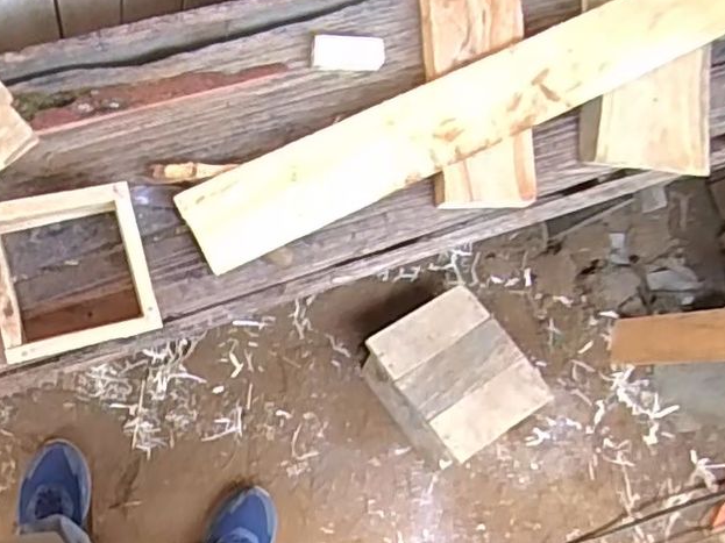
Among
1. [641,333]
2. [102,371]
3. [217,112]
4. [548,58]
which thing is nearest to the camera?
[217,112]

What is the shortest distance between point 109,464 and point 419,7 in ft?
2.911

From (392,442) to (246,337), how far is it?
0.334 m

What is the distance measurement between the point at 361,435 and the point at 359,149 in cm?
67.9

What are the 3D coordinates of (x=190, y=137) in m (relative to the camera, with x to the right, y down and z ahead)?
(-0.193, -0.147, 0.842)

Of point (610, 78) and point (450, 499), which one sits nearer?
point (610, 78)

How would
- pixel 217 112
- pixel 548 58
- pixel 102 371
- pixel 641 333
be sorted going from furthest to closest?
1. pixel 641 333
2. pixel 102 371
3. pixel 548 58
4. pixel 217 112

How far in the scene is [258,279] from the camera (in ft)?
2.760

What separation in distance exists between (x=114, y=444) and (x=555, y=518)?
831 millimetres

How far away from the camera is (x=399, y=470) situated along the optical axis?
1382mm

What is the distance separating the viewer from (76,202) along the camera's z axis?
731 millimetres

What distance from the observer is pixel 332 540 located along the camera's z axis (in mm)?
1332

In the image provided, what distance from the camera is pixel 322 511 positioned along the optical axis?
133.9cm

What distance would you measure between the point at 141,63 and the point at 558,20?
0.500 meters

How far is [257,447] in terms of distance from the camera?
1352 mm

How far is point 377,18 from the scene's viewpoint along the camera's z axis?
3.096ft

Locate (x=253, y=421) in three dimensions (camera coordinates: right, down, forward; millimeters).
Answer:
(-203, 278, 1371)

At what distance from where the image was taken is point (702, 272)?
1827 mm

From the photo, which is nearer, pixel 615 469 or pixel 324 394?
pixel 324 394

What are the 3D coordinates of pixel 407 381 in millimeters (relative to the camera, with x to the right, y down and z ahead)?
(76, 197, 1344)

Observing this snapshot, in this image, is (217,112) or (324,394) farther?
(324,394)

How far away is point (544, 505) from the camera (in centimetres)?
144.1

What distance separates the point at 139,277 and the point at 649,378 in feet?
3.946
